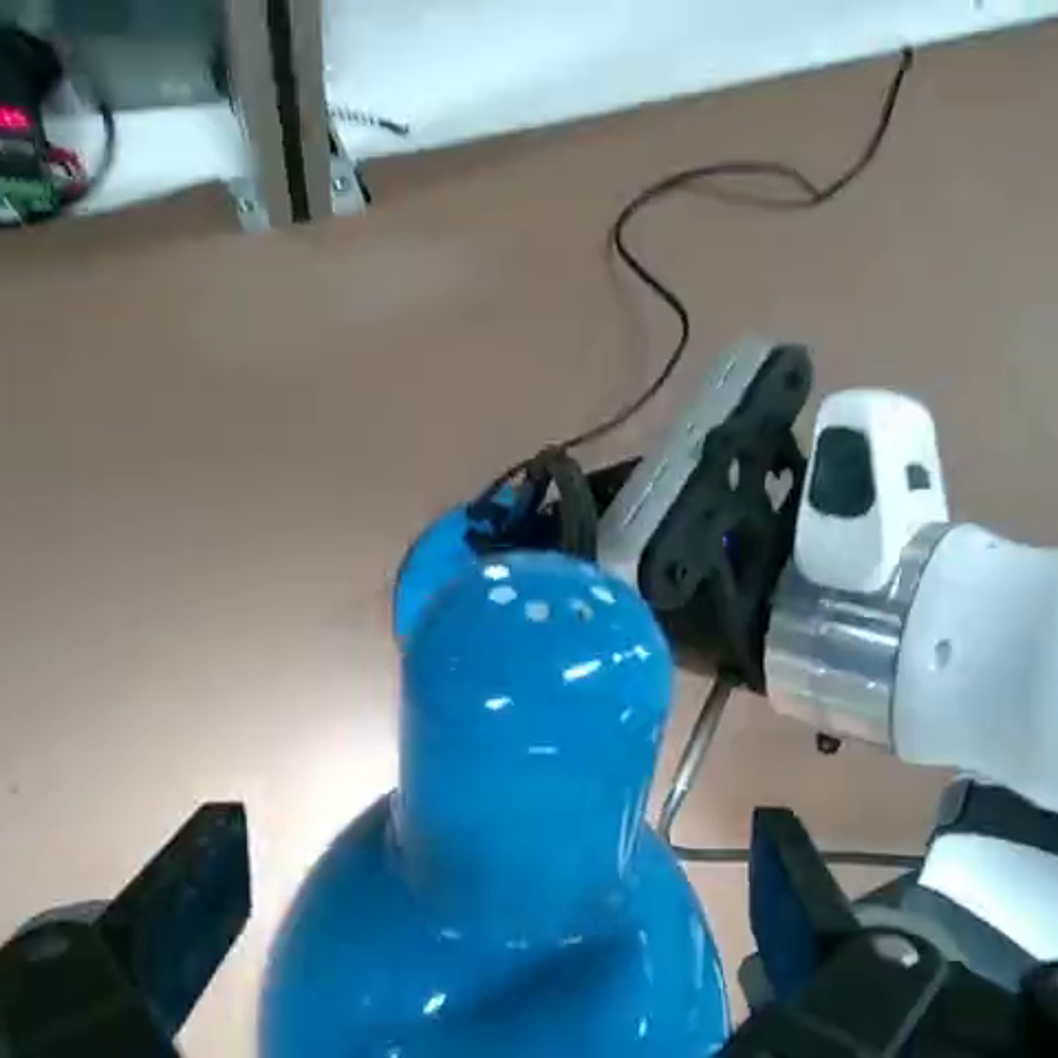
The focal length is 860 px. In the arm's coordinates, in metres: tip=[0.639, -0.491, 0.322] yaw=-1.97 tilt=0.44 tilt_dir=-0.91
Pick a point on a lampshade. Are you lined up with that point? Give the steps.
Lampshade: pixel (512, 882)
Going straight down, the gripper lands at: (505, 818)
Error right in the image: about -0.004 m
Error up in the image: about -0.007 m
Image right, in the arm's axes = (cos(yaw), sin(yaw)) = (cos(-1.97), sin(-1.97)) = (-0.389, -0.921)
Image up, in the arm's axes = (-sin(yaw), cos(yaw)) = (0.921, -0.389)
Move = error right * image right + error up * image up = -0.004 * (-0.389, -0.921) + (-0.007) * (0.921, -0.389) = (-0.005, 0.006) m
Target = tip + move = (0.639, -0.491) + (-0.005, 0.006) = (0.634, -0.485) m
Distance to move = sqrt((-0.005)^2 + 0.006^2) = 0.008 m
Lined up (within 0.02 m)? 0.008 < 0.02, so yes
